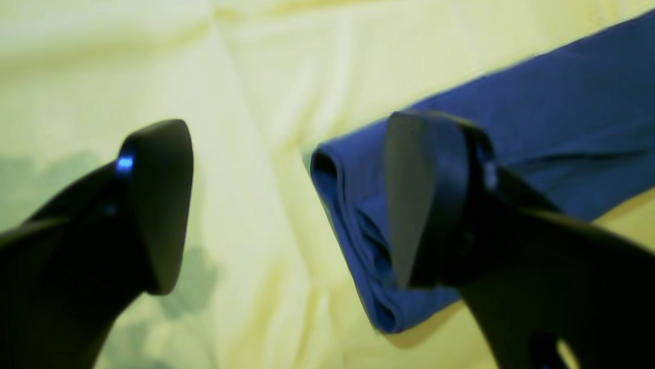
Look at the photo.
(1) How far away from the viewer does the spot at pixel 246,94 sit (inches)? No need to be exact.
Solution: ~12 inches
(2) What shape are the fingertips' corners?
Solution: The corners of the fingertips are rounded.
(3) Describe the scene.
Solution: A folded navy blue cloth lies on a wrinkled pale yellow fabric. Two black gripper fingers reach in from the lower left and lower right, blurred in the foreground.
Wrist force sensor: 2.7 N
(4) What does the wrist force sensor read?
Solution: The wrist force sensor reads 2.7 N.
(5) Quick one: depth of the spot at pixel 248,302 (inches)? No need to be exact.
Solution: ~11 inches
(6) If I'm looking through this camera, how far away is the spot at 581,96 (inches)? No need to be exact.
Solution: ~16 inches
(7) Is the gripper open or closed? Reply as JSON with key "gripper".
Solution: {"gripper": "open"}
